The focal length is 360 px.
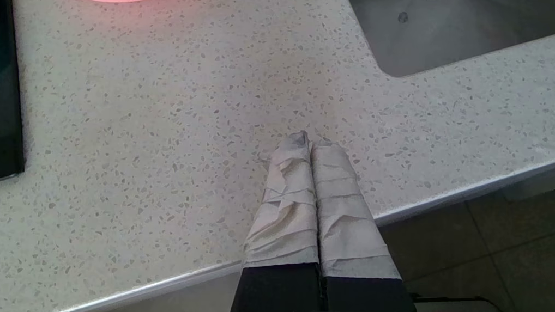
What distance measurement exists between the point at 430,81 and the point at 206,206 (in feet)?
0.64

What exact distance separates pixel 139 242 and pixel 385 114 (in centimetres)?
19.9

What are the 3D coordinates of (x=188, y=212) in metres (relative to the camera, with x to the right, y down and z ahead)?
(-0.061, 0.039, 0.243)

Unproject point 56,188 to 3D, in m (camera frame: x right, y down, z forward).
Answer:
(-0.158, 0.023, 0.251)

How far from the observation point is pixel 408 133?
0.26m

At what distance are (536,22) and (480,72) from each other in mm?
413

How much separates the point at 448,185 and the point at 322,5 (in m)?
0.19

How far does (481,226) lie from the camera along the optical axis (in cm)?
109.8

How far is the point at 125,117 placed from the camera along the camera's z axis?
0.27 metres

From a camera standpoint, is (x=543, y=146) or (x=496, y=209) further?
(x=496, y=209)

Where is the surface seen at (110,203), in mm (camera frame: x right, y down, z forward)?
(-117, 33, 246)

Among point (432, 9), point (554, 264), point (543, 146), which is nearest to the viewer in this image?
point (543, 146)

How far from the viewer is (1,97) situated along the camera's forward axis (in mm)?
278

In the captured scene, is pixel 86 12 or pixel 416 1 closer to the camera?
pixel 86 12

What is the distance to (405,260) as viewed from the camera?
1056 millimetres

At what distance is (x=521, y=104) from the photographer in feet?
0.89

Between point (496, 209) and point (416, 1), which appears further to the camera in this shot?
point (496, 209)

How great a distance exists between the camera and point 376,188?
24.8cm

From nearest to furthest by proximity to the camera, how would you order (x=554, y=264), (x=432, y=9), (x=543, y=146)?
(x=543, y=146)
(x=432, y=9)
(x=554, y=264)

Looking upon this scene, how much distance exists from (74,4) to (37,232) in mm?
206

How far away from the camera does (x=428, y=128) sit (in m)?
0.27

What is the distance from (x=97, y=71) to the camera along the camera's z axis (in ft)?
0.94

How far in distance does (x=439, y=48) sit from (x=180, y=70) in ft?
1.45
